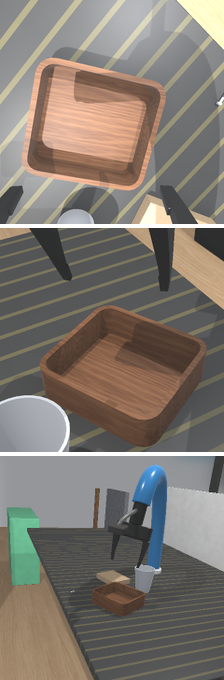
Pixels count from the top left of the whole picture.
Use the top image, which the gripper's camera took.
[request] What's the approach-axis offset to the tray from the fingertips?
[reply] 15.2 centimeters
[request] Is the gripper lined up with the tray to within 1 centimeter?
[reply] no
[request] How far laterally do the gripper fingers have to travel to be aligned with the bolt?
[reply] right: 18.6 centimeters
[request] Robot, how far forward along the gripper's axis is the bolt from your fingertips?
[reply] 17.4 centimeters
